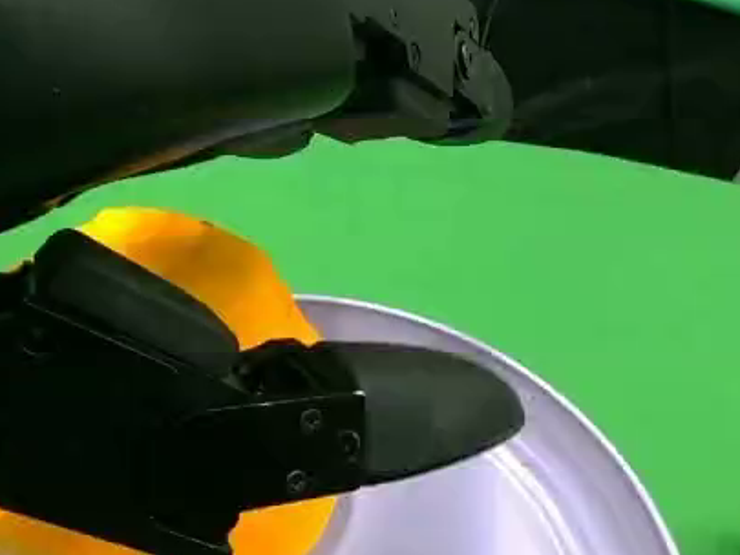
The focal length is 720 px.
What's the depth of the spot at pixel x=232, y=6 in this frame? I'd estimate 7.3 centimeters.
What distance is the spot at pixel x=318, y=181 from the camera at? 38.6 centimeters or so.
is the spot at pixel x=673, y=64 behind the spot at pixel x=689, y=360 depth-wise Yes.
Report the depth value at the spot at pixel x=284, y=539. The camera is 17.5 centimeters from the spot at pixel x=284, y=539.
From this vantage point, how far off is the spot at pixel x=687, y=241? Maybe 40.5 centimeters.
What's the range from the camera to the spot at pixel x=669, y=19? It's 82.1 centimeters away.
